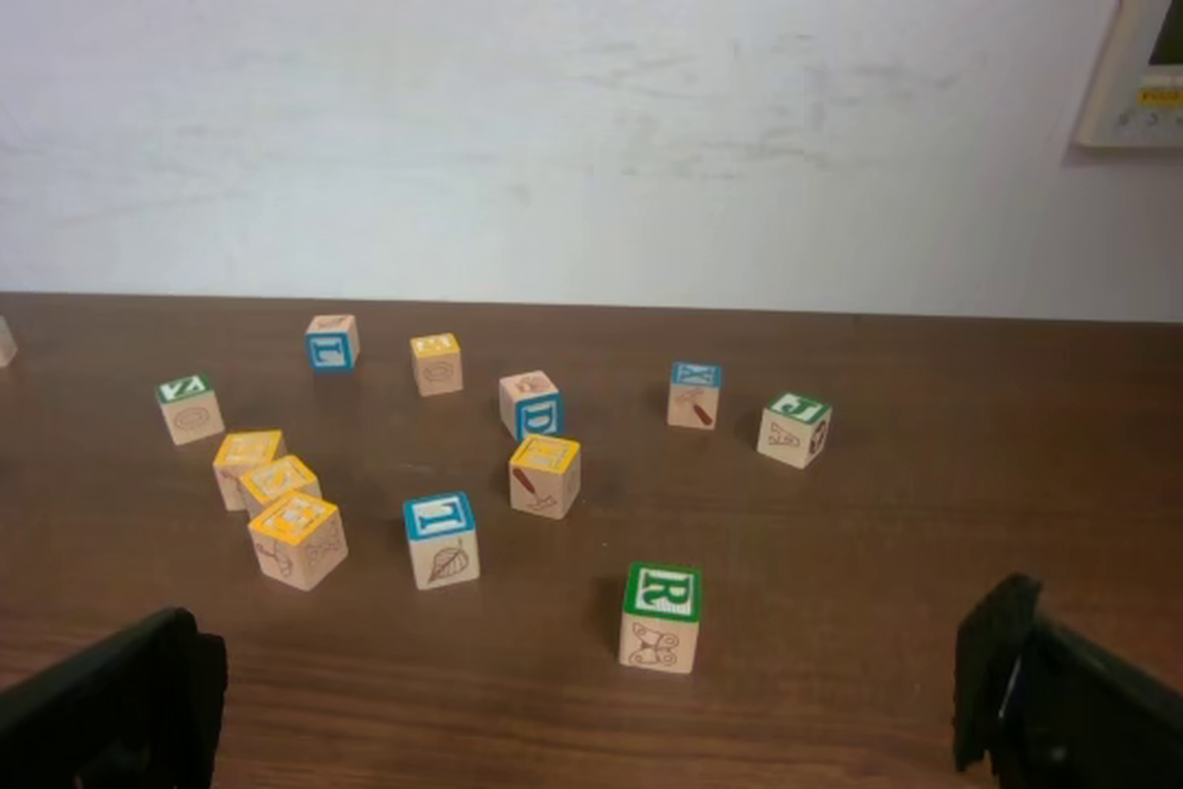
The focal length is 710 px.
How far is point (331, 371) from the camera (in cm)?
52.4
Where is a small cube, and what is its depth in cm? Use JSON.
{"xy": [794, 428], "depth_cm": 40.6}
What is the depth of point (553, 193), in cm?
58.0
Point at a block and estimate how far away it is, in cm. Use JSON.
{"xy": [662, 590], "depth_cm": 29.0}
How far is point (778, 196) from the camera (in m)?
0.564
